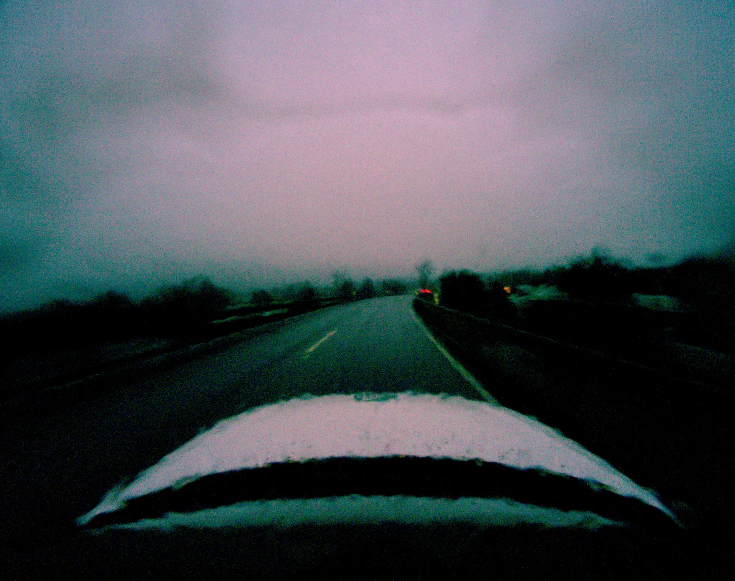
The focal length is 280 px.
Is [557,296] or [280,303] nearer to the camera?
[557,296]

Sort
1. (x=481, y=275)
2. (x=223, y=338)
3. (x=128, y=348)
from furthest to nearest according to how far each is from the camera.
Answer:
1. (x=481, y=275)
2. (x=223, y=338)
3. (x=128, y=348)

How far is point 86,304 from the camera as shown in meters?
6.96

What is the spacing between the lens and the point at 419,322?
12.5 meters

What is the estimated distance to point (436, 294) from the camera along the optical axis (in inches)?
528

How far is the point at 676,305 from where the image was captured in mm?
3404

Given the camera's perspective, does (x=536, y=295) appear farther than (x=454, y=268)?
No

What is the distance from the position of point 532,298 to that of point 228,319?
1222 centimetres

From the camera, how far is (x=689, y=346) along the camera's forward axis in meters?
3.28

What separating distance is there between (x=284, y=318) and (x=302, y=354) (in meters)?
8.15

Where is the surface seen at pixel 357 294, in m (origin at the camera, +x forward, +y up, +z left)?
(37.16, -0.47, 1.29)

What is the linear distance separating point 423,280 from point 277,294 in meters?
7.69

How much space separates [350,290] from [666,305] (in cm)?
3429

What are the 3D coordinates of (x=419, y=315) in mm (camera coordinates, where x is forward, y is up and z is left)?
(16048, -1463, -3067)

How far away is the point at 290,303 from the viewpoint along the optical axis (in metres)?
17.1

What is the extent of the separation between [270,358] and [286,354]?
1.99 ft

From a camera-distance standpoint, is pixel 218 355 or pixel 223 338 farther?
pixel 223 338

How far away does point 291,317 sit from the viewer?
600 inches

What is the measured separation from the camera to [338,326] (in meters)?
10.5

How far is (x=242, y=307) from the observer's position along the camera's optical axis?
38.0 feet

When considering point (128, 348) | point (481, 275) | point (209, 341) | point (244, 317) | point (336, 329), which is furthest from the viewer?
point (481, 275)

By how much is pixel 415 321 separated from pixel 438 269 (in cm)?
276

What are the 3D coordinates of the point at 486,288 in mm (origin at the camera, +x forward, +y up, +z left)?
(39779, 223, -17390)
